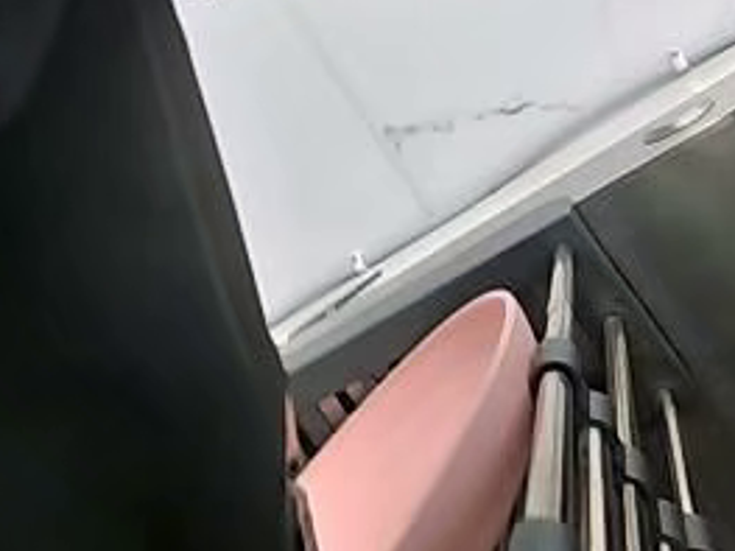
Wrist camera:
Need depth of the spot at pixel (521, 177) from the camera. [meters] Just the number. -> 0.437
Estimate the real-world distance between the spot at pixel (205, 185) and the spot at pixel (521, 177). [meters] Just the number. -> 0.383
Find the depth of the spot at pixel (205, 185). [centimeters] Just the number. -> 6.8
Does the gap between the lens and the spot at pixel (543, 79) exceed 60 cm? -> No
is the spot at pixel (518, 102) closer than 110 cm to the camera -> Yes
